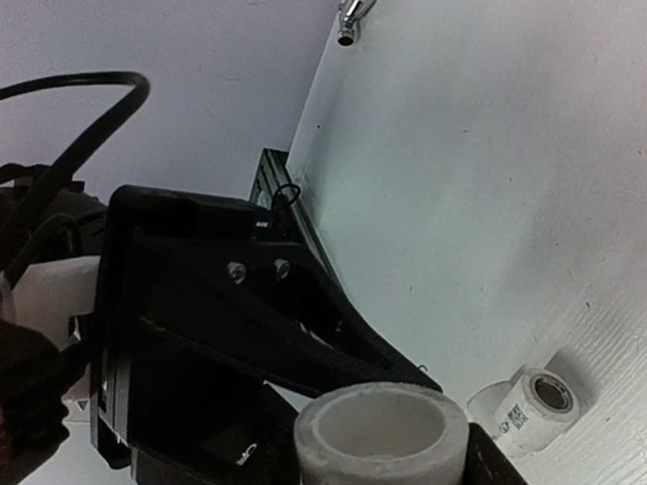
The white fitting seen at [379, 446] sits 0.8 cm from the gripper's fingertips.
